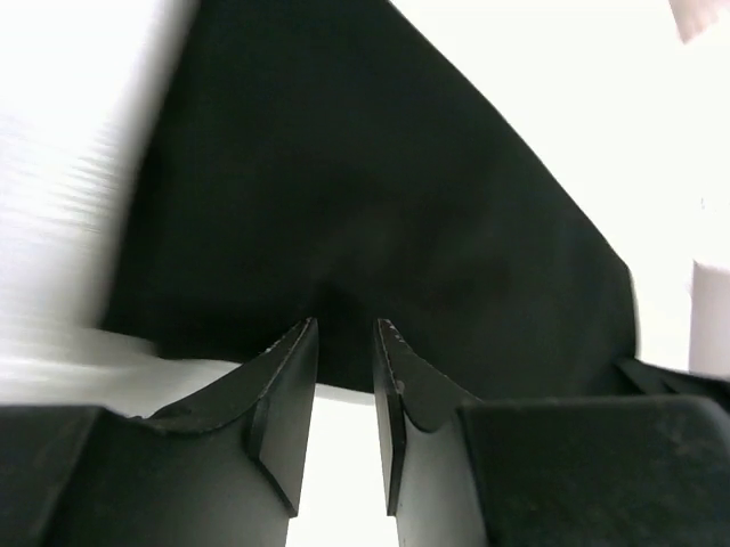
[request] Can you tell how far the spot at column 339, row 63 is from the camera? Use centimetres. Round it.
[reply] That's 18 centimetres.
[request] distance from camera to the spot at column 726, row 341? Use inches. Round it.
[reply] It's about 26 inches away.
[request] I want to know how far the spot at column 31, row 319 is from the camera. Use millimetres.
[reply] I'd say 116 millimetres.
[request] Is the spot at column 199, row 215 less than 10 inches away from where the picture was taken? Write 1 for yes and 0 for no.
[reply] 1
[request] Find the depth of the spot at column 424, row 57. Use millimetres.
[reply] The depth is 216 millimetres.
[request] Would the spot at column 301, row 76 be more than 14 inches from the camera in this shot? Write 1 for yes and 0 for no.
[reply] 0
